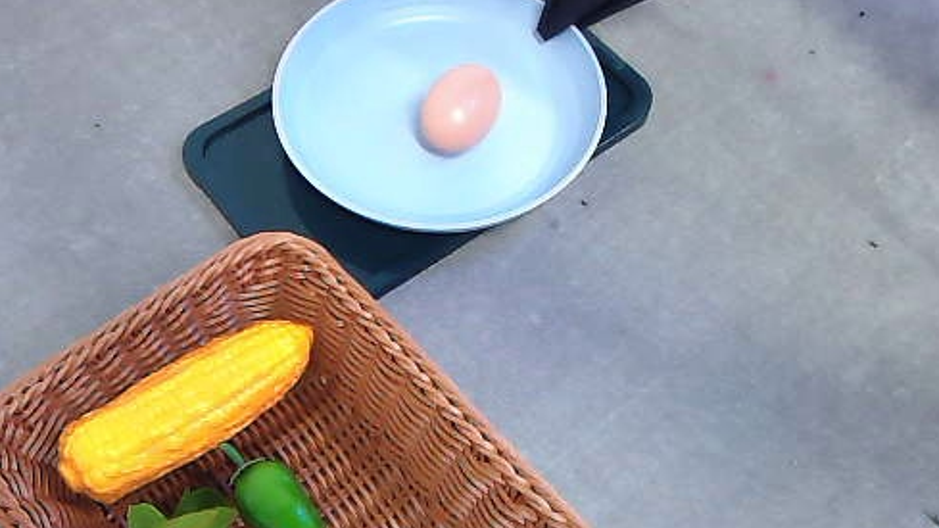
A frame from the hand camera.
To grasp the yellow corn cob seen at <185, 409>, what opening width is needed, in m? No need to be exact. 0.05 metres
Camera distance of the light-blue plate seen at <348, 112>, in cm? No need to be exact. Approximately 57 centimetres.
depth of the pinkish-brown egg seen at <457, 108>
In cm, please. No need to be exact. 53 centimetres.
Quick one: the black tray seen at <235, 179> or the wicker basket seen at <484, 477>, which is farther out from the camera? the black tray
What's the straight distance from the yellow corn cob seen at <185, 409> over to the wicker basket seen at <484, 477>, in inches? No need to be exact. Close to 6 inches.
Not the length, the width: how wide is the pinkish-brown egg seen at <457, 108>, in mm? I'd say 60 millimetres.
